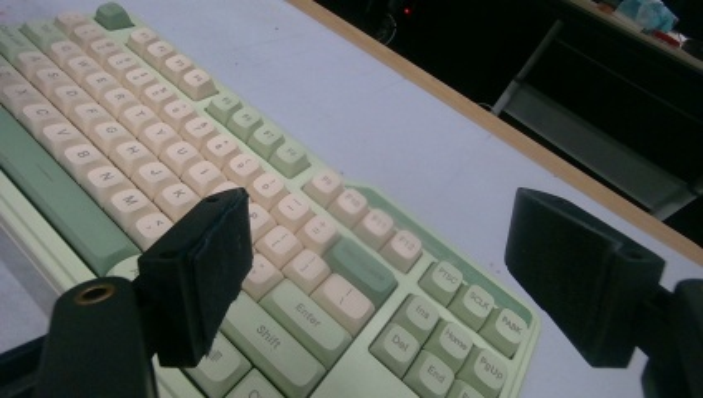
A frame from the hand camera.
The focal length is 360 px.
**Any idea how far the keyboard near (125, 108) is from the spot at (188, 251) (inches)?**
7.3 inches.

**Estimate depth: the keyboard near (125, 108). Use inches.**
8.2 inches.

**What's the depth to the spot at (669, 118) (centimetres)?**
124.7 centimetres.

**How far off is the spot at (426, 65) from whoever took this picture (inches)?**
69.9 inches.

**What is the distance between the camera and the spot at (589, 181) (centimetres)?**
42.1 centimetres.

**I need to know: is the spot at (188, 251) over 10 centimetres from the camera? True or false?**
False.

